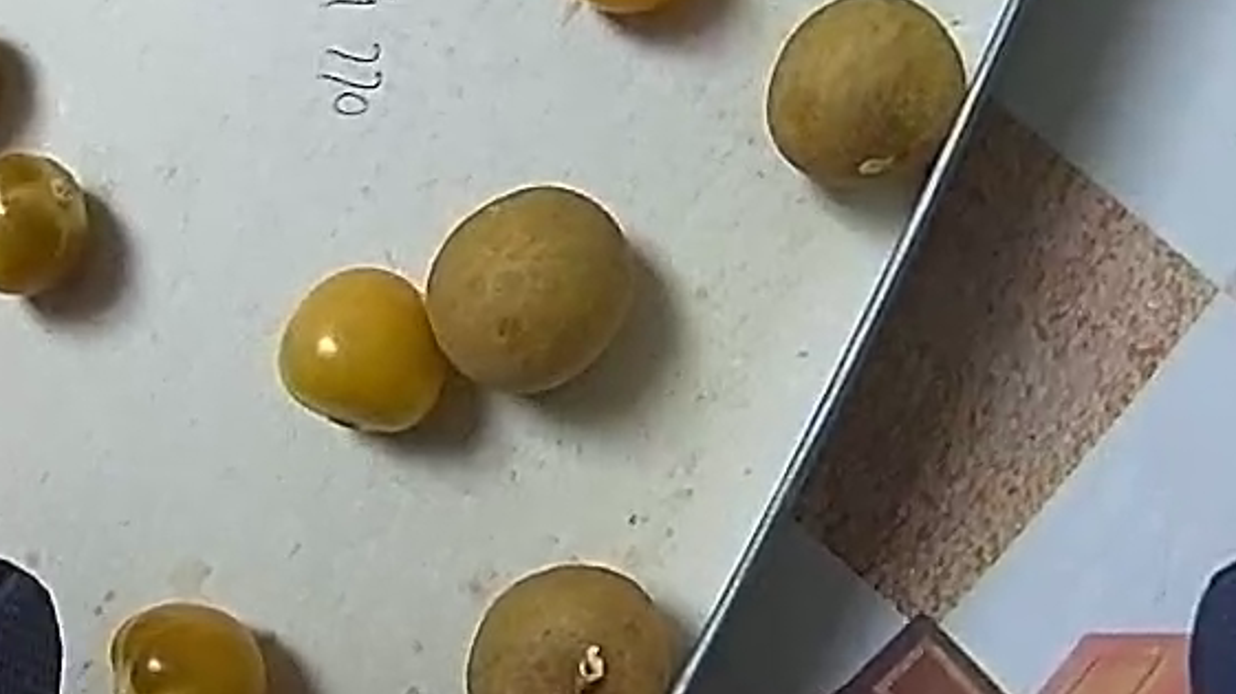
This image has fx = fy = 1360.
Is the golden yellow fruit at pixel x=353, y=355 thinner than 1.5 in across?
Yep.
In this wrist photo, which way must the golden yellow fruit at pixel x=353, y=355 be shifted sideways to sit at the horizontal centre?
right
